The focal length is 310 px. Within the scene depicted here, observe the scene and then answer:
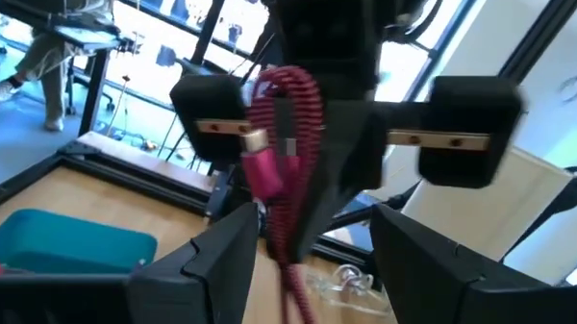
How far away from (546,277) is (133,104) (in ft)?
14.48

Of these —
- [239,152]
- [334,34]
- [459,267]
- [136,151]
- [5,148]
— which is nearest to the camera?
[459,267]

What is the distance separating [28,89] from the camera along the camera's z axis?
2399 millimetres

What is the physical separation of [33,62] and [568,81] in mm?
4285

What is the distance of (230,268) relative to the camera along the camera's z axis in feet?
0.23

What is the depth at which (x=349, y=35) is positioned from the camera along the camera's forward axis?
0.548ft

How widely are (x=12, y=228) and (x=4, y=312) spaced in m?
0.50

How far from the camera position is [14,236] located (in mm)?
412

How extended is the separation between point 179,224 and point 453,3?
3.45m

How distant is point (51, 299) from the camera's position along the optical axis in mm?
35

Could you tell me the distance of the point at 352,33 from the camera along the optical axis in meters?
0.17

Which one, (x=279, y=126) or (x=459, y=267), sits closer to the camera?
(x=459, y=267)

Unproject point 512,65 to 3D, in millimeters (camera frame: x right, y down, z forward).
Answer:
(407, -176, 567)

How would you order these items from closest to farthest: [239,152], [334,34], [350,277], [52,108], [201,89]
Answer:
1. [334,34]
2. [201,89]
3. [239,152]
4. [350,277]
5. [52,108]

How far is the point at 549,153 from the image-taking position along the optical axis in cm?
298.8

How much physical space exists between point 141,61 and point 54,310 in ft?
11.46

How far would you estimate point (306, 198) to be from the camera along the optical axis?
0.13 metres

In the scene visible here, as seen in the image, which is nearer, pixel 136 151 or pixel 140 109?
pixel 136 151

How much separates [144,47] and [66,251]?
305.1 cm

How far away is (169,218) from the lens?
0.62 metres

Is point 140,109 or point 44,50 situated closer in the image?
point 44,50

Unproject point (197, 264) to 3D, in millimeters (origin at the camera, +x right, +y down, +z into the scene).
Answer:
(-19, 21, 63)

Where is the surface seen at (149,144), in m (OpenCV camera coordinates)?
(-1.146, -0.143, 2.539)
